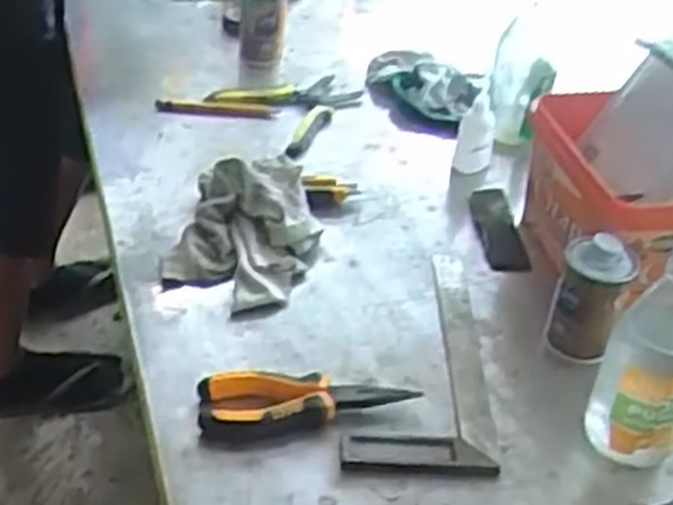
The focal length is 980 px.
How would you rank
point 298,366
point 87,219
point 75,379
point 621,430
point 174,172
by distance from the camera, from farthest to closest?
point 87,219 → point 75,379 → point 174,172 → point 298,366 → point 621,430

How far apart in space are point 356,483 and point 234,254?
0.830 ft

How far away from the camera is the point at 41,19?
3.691 ft

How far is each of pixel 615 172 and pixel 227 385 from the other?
1.323ft

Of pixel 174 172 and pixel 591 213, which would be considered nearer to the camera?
pixel 591 213

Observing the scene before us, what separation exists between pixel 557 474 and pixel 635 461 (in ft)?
0.19

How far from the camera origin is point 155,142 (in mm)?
1001

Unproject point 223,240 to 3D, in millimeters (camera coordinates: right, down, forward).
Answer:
(-98, -10, 850)

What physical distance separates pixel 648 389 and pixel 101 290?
1495 mm

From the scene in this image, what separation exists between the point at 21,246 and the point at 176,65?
38.2cm

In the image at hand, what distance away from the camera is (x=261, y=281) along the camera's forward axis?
0.82m

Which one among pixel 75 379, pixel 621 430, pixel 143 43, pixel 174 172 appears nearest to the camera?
pixel 621 430

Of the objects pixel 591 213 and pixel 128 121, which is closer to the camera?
pixel 591 213

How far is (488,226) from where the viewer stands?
3.037ft

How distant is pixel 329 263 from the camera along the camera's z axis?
0.87 m

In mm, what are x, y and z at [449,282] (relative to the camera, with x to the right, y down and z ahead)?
(101, 27, 869)

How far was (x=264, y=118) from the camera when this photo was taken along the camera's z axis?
106.0cm

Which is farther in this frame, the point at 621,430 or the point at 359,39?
the point at 359,39

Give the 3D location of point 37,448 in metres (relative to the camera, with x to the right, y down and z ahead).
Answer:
(-0.500, 0.328, 1.635)

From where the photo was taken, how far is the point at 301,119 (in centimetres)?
106.6

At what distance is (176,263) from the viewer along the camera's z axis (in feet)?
2.73

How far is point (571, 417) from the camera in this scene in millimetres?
742

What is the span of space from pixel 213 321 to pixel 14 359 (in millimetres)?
1024
